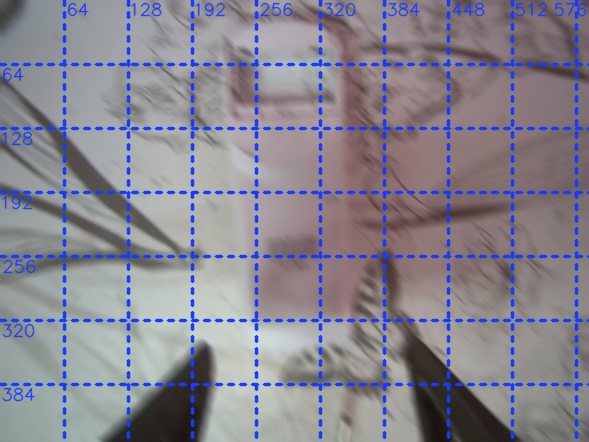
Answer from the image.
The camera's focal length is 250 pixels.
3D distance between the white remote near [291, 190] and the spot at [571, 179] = 15.7 centimeters.
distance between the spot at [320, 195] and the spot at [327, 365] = 9.1 centimeters.
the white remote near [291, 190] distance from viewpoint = 11.8 centimeters.
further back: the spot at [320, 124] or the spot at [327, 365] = The spot at [327, 365].
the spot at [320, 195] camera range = 11.7 centimeters.
